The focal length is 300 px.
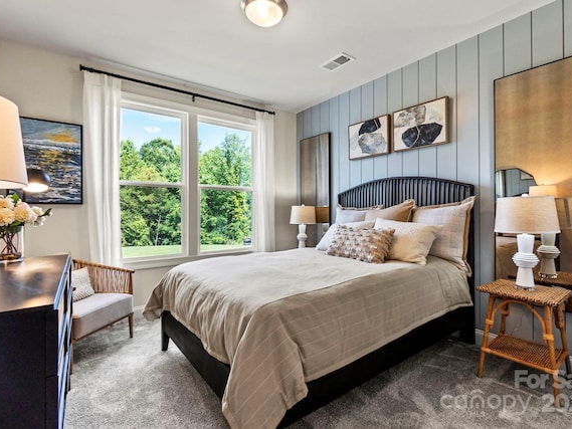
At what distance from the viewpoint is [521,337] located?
234 cm

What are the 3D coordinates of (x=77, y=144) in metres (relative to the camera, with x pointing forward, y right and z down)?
(3.13, -2.14, -0.72)

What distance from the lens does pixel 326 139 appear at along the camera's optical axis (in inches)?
165

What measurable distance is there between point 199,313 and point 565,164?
2.73 m

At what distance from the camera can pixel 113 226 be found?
3.22 m

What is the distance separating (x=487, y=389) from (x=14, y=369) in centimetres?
245

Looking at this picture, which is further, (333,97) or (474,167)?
(333,97)

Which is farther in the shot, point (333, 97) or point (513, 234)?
point (333, 97)

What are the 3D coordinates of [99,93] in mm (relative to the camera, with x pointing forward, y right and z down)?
(3163, -1943, -1257)

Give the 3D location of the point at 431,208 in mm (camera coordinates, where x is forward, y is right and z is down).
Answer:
(2740, 1376, -57)

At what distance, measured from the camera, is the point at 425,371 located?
2125mm

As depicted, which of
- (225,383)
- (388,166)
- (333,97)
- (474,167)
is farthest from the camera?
(333,97)

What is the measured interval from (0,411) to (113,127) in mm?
2923

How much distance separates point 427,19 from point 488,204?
5.38 feet

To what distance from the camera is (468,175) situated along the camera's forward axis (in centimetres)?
267

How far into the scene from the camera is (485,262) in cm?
255

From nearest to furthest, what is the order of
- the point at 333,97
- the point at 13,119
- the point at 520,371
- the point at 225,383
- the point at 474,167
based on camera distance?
the point at 13,119
the point at 225,383
the point at 520,371
the point at 474,167
the point at 333,97

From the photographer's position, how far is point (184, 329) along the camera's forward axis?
6.81 ft

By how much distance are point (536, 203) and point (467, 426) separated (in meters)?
1.37

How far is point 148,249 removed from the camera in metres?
3.62

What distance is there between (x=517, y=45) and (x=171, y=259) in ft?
13.3

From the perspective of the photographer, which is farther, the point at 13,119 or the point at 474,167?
the point at 474,167

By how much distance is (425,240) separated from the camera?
95.5 inches
